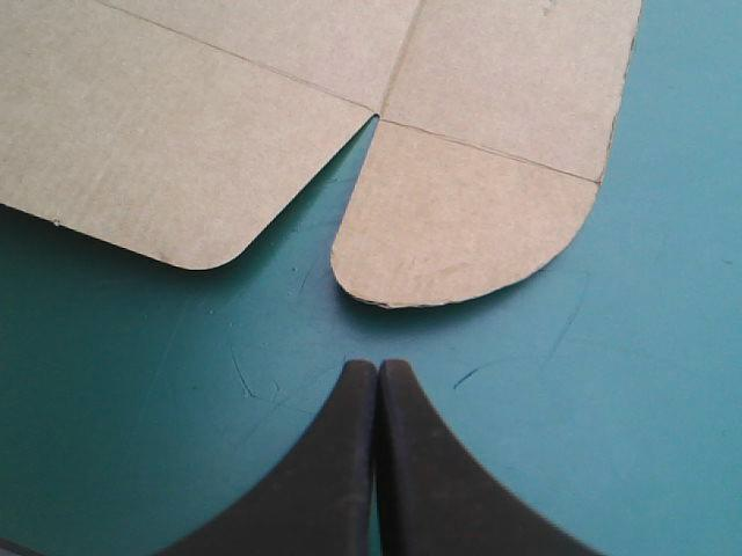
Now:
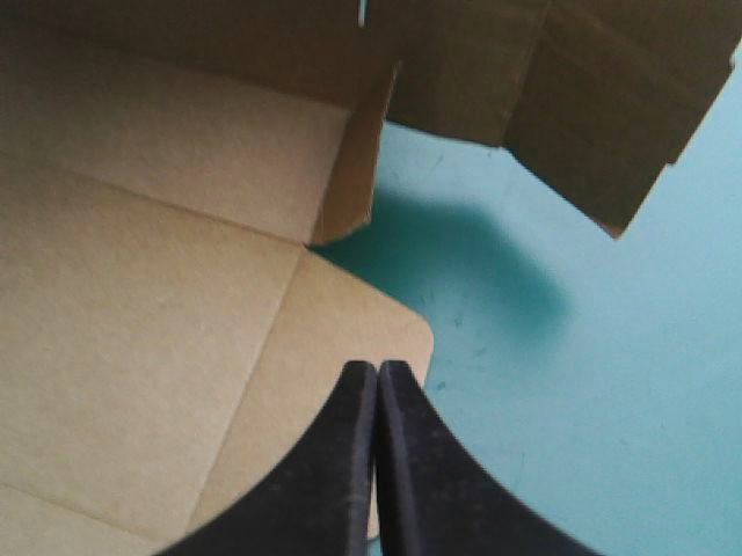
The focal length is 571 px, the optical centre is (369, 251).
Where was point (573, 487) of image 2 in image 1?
[654, 326]
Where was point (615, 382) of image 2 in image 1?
[722, 192]
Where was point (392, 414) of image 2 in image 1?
on the gripper
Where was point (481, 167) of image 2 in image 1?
out of view
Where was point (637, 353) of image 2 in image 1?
out of view
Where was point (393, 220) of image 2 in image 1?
out of view
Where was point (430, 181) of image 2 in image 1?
out of view
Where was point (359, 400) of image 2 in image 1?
on the gripper
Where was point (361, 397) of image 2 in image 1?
on the gripper
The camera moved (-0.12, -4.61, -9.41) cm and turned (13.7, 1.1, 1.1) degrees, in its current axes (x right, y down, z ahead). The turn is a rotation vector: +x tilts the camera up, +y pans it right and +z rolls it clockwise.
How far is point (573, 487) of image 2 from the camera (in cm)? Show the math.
Match in image 1: (654, 326)
Lens distortion: small
Without the rotation = (654, 326) rotated by (-13.7, -1.1, -1.1) degrees = (660, 465)
Parallax in x = 660 - 573 = 87 px
Pixels from centre = 660 - 369 = 291 px
Depth = (focal length × move right - pixels from centre × move ahead) / parallax = (571 × (-0.12) - 291 × (-9.41)) / 87 = (-68.52 - (-2738.31)) / 87 = 2669.79 / 87 = 30.7 cm
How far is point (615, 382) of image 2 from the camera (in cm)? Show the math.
Match in image 1: (722, 192)
Lens distortion: small
Without the rotation = (722, 192) rotated by (-13.7, -1.1, -1.1) degrees = (708, 322)
Parallax in x = 708 - 615 = 93 px
Pixels from centre = 708 - 369 = 339 px
Depth = (focal length × move right - pixels from centre × move ahead) / parallax = (571 × (-0.12) - 339 × (-9.41)) / 93 = (-68.52 - (-3189.99)) / 93 = 3121.47 / 93 = 33.6 cm
